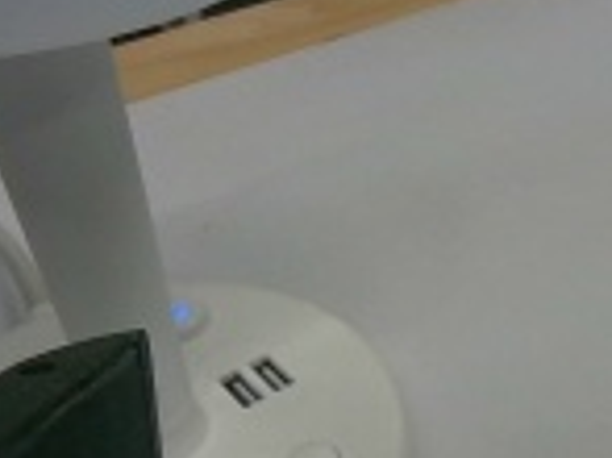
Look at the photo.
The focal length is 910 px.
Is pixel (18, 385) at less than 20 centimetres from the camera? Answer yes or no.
yes
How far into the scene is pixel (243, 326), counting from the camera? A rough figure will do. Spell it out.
twenty-five centimetres
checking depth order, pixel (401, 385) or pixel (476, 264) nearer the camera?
pixel (401, 385)
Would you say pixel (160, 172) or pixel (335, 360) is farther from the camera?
pixel (160, 172)
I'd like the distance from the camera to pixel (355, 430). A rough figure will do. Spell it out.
twenty-two centimetres
